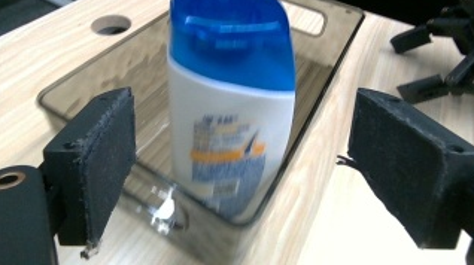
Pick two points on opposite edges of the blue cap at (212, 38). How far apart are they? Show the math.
Actual size ≈ 5.0 cm
Endpoints: (170, 38), (289, 38)
Apparent size = 289 − 170 = 119 px
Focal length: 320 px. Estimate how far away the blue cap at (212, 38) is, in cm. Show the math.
Distance from the camera = focal length × actual size / apparent size = 320 × 5.0 / 119 = 13.4 cm
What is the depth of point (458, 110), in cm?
33.4
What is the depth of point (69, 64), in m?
0.348
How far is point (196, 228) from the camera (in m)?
0.180
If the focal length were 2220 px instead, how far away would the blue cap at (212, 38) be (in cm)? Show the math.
Distance from the camera = focal length × actual size / apparent size = 2220 × 5.0 / 119 = 93.3 cm
